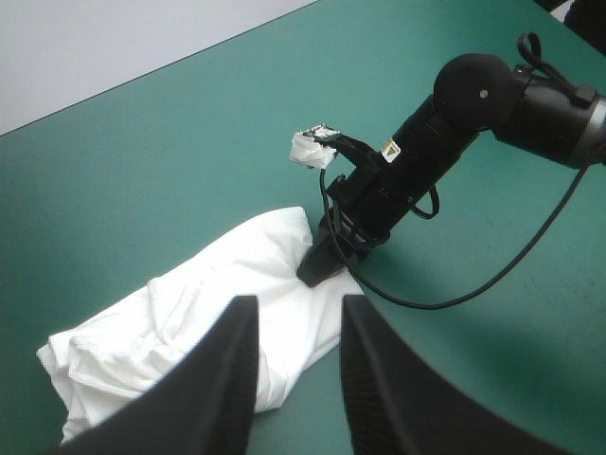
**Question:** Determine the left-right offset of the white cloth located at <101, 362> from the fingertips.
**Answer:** left 16.8 cm

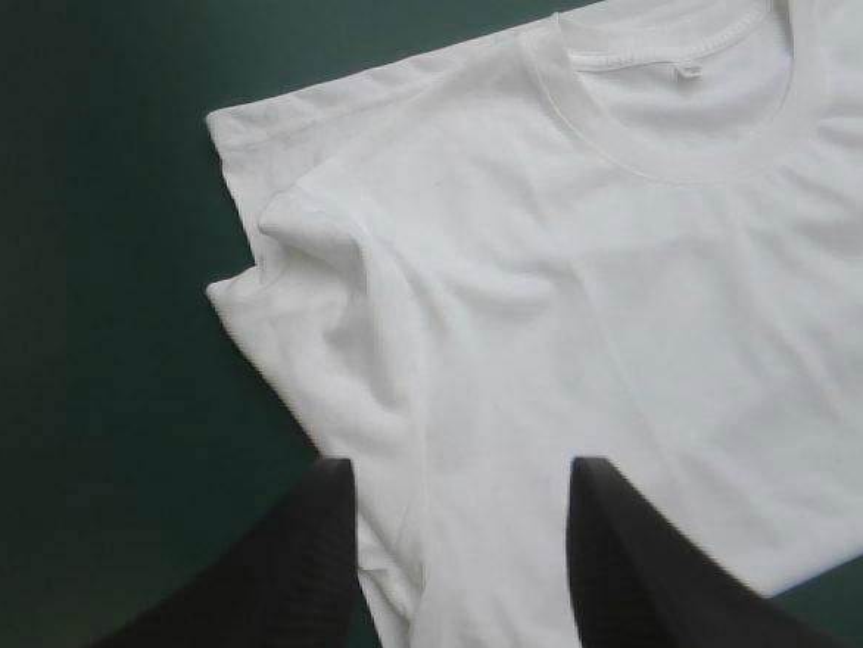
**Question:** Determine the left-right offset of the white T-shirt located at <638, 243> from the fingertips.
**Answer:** right 9.5 cm

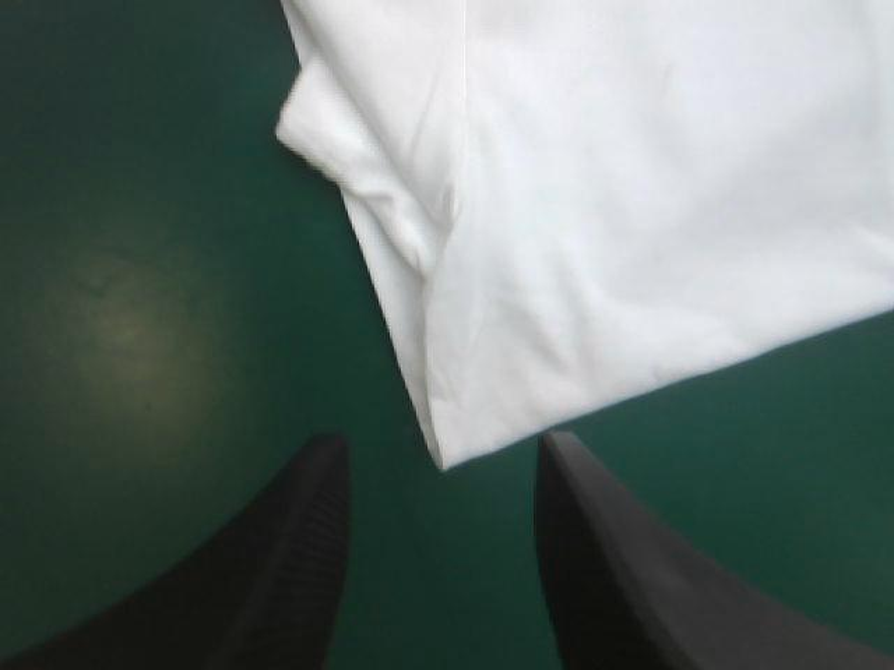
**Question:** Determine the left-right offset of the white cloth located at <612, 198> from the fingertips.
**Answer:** right 5.0 cm

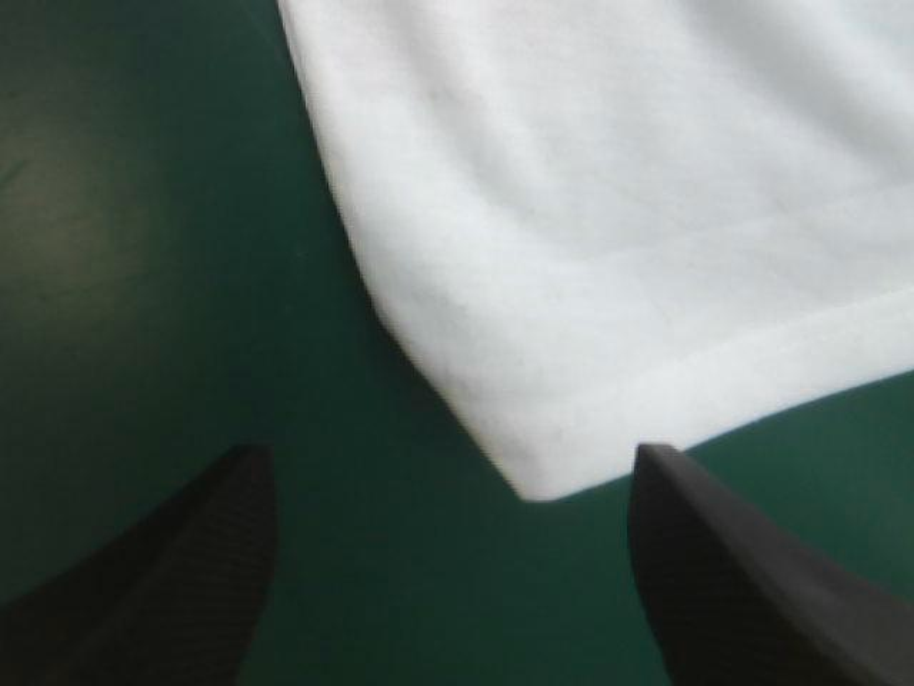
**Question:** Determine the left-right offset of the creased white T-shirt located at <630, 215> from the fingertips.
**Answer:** right 3.9 cm

